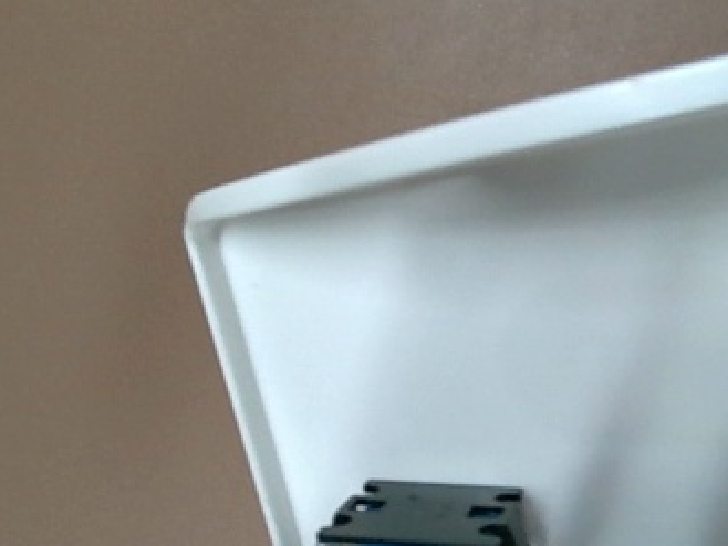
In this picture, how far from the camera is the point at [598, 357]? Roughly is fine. 159 mm
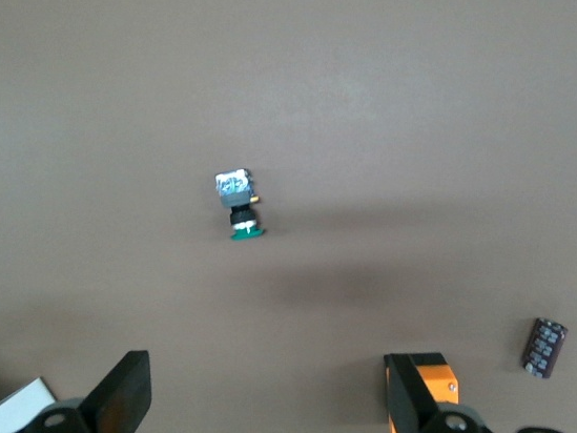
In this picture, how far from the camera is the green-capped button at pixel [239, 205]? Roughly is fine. 461 mm
